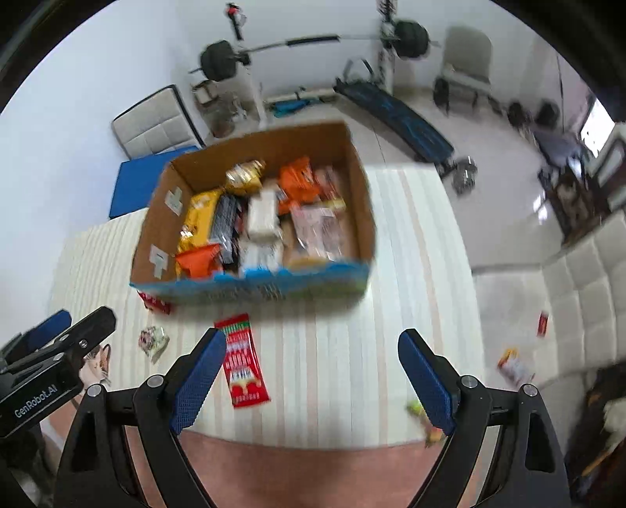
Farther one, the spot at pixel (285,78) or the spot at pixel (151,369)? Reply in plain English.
Comparing the spot at pixel (151,369) and the spot at pixel (285,78), the more distant object is the spot at pixel (285,78).

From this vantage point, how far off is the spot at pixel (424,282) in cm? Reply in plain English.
From the viewpoint of this photo, the spot at pixel (424,282) is 31.0 centimeters away.

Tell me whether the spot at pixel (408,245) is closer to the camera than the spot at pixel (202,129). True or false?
true

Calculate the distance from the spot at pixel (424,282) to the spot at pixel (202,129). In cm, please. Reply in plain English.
The distance separating the spot at pixel (424,282) and the spot at pixel (202,129) is roughly 179.6 centimeters.

